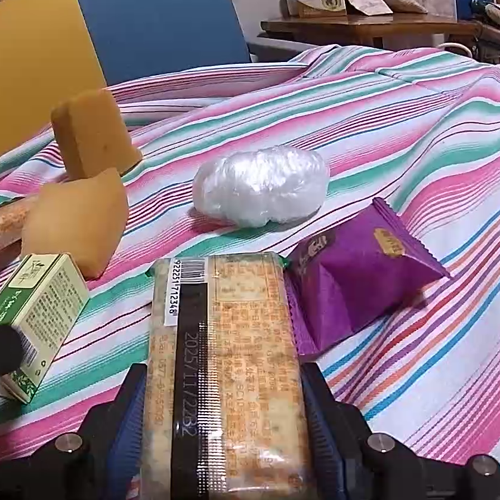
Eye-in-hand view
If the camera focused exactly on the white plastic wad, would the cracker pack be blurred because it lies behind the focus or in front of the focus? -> in front of the focus
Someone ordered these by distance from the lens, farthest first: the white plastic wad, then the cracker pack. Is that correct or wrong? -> correct
